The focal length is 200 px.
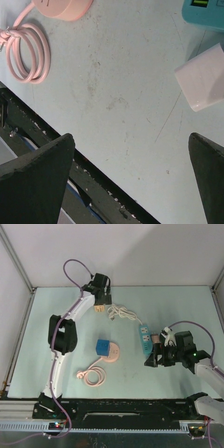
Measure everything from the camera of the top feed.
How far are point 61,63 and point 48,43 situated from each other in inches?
1.67

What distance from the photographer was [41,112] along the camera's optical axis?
1.221 ft

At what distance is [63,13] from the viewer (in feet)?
0.799

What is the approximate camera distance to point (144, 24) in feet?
0.673

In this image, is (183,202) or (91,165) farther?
(91,165)

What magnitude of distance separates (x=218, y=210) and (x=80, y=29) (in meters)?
0.251

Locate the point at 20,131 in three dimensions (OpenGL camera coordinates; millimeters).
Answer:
(-187, -40, -433)

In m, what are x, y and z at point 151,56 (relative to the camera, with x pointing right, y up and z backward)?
(0.042, 0.058, -0.207)

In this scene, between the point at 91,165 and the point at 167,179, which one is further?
the point at 91,165

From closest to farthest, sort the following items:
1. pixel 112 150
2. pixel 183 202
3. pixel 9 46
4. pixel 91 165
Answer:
pixel 183 202 → pixel 112 150 → pixel 91 165 → pixel 9 46

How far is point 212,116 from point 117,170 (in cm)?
14.9

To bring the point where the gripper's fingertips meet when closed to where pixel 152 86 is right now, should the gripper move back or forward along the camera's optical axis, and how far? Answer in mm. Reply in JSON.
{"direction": "forward", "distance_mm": 65}

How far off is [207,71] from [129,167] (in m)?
0.161

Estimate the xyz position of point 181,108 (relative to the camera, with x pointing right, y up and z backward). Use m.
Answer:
(0.071, 0.004, -0.197)

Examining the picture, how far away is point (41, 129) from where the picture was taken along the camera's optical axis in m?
0.382

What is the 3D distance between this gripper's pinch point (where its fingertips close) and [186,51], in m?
0.100

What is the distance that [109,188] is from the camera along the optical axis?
0.965 feet

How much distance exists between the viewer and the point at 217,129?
0.178m

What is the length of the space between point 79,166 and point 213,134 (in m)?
0.216

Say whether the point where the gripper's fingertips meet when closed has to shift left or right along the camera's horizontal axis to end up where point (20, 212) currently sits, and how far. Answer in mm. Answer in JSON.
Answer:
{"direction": "left", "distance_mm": 50}

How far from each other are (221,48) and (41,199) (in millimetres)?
151

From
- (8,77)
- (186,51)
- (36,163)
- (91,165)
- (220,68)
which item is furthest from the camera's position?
(8,77)

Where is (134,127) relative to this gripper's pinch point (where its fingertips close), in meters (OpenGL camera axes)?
(0.014, -0.001, -0.092)

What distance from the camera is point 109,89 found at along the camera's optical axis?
0.837ft

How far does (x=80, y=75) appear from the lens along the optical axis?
284 millimetres

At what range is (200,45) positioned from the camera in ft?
0.568

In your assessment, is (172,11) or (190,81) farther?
(172,11)
